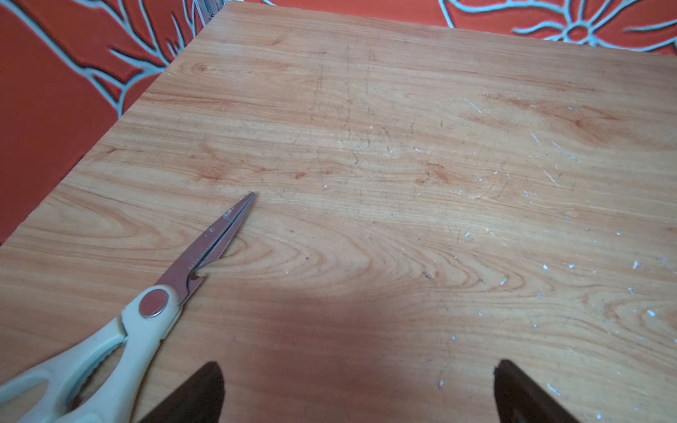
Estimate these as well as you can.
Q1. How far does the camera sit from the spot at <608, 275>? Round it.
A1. 0.18 m

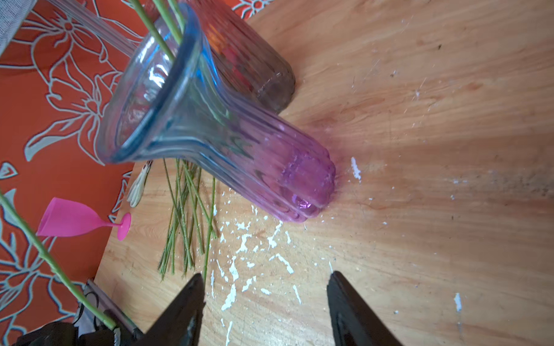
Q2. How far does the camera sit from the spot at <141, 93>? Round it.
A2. 0.15 m

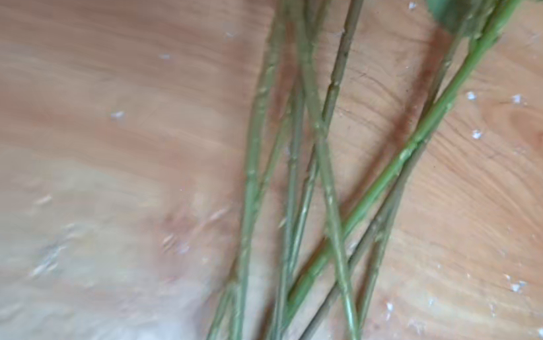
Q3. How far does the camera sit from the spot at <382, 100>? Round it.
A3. 0.19 m

